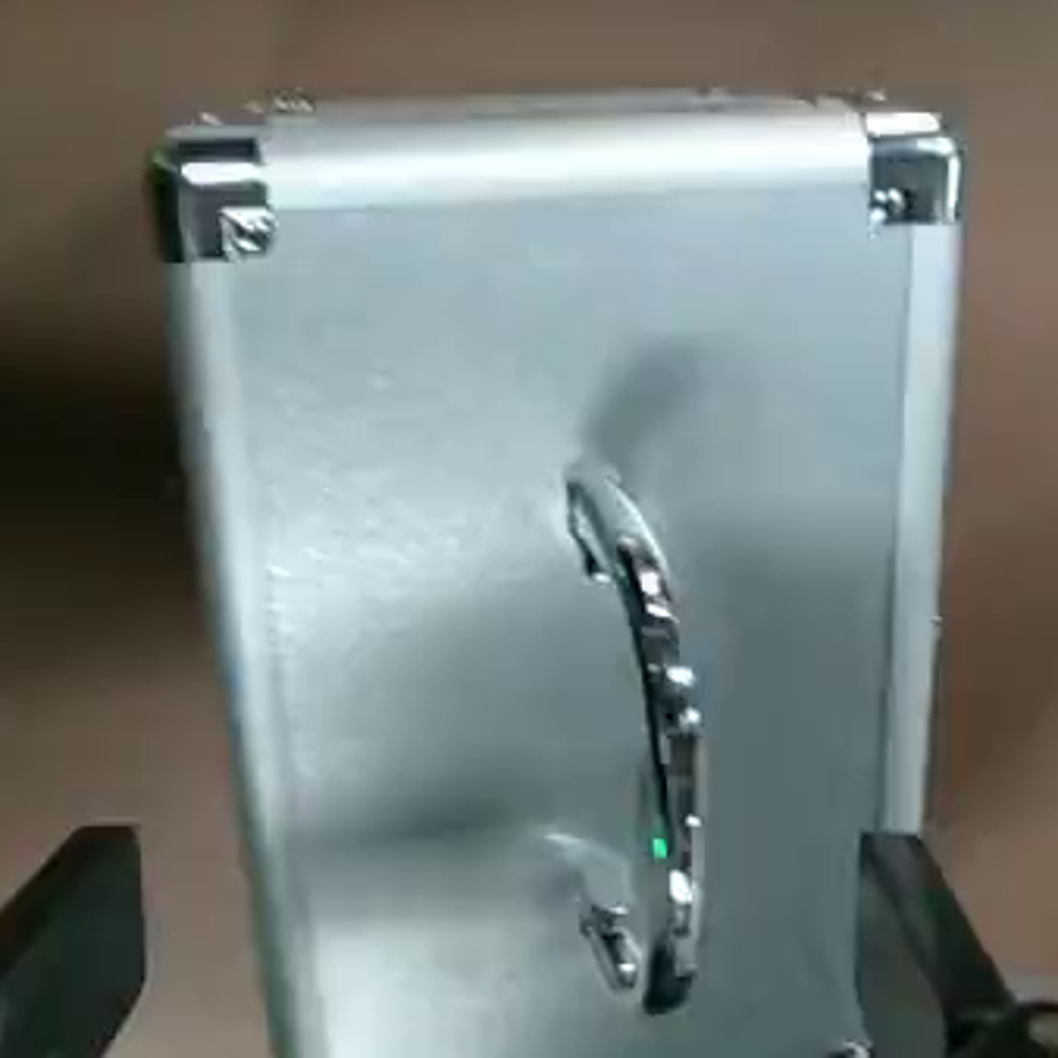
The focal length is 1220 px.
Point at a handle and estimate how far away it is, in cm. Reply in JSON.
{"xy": [618, 546], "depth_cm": 22.7}
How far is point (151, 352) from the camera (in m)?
0.377
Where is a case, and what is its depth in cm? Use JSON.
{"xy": [561, 389], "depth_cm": 23.6}
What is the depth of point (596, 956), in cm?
27.1
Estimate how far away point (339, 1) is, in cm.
35.3
